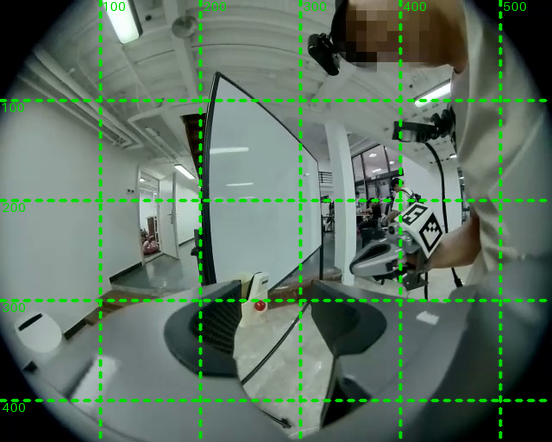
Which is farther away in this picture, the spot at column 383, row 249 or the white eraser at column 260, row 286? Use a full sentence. Comparing how far the spot at column 383, row 249 and the white eraser at column 260, row 286 are from the camera, the farther is the white eraser at column 260, row 286.
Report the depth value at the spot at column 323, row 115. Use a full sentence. The estimated depth of the spot at column 323, row 115 from the camera is 1.62 m.
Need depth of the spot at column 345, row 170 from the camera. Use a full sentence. The camera depth at the spot at column 345, row 170 is 1.65 m.
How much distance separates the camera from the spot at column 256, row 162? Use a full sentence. The spot at column 256, row 162 appears at a camera distance of 0.50 m.
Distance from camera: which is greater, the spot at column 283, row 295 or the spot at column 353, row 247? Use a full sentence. Depth comparison of the spot at column 283, row 295 and the spot at column 353, row 247: the farther is the spot at column 353, row 247.
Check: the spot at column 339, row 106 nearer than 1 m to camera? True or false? False
